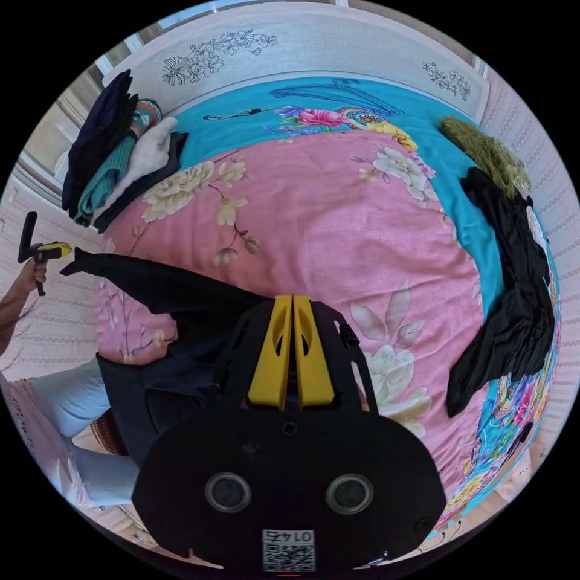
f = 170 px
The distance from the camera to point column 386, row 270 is 18.7 cm.
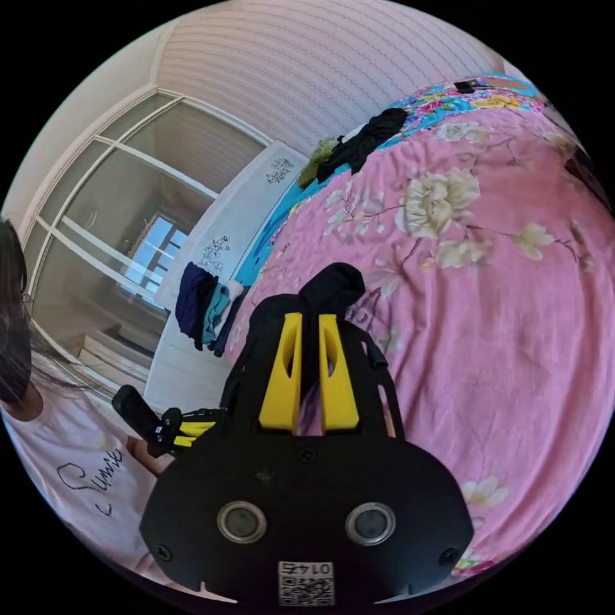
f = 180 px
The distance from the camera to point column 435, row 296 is 17.1 cm.
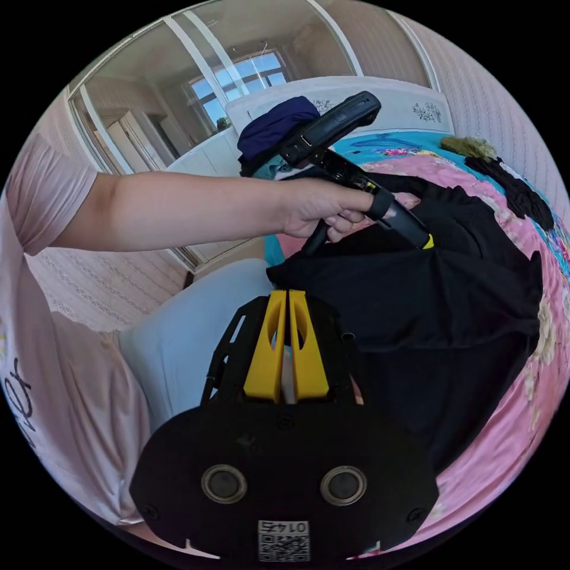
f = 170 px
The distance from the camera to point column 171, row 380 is 20.8 cm.
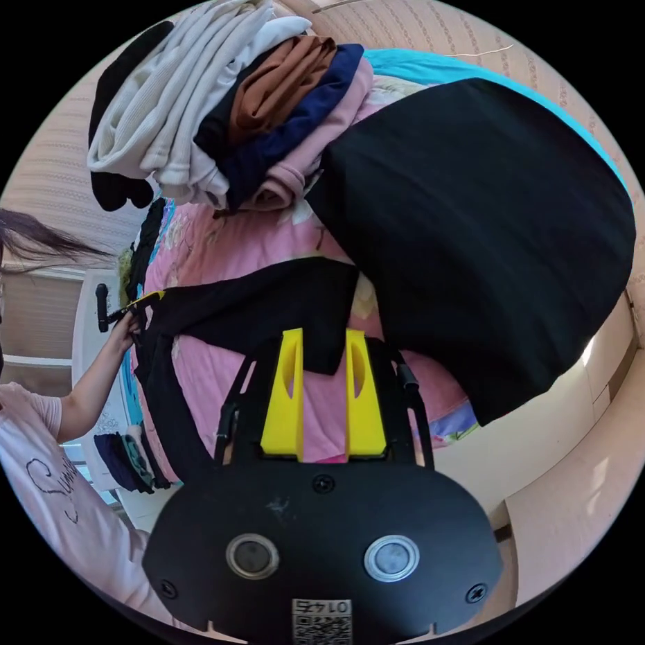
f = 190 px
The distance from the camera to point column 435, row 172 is 10.8 cm.
